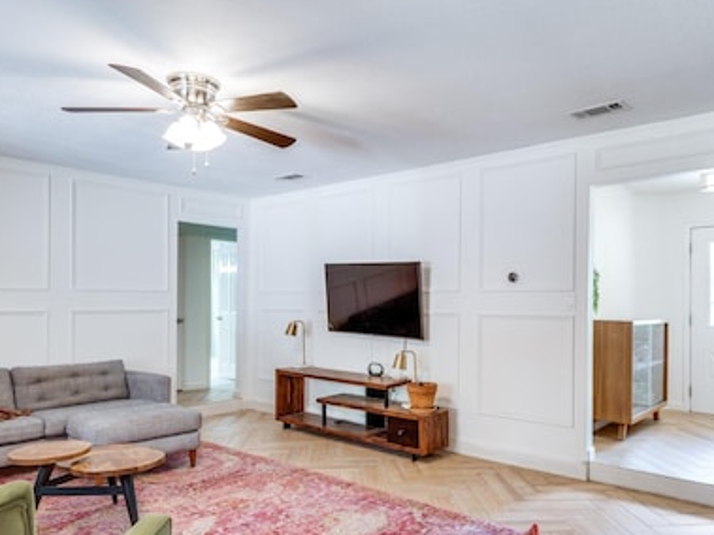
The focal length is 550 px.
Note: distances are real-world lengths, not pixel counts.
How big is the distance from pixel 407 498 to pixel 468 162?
2.66m

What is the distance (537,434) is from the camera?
398cm

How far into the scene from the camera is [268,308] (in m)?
6.26

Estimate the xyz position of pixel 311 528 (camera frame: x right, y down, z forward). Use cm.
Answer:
(-24, 142, 292)

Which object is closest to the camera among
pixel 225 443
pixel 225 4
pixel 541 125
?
pixel 225 4

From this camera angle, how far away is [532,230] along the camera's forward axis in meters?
4.14

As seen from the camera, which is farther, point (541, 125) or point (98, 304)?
point (98, 304)

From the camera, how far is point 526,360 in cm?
412

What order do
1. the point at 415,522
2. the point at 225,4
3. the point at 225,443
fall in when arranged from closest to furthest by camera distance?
the point at 225,4 < the point at 415,522 < the point at 225,443

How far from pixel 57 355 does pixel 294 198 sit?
2.69m

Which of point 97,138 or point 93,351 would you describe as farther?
point 93,351

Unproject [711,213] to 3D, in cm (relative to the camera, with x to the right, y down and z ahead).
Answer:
(371, -55, 559)

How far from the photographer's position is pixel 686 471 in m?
3.48

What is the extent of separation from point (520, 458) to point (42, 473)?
315cm

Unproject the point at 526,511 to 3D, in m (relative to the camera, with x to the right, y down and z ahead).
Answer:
(1.02, 1.47, 3.14)

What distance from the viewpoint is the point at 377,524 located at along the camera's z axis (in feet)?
9.68

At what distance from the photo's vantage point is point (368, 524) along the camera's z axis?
9.68 ft

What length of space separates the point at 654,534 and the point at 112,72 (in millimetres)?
3695

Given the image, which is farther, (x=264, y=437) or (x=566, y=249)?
(x=264, y=437)

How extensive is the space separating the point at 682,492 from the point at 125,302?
4917mm

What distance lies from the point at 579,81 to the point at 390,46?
107cm

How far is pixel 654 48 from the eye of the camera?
2503 millimetres

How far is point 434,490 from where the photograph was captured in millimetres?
3530
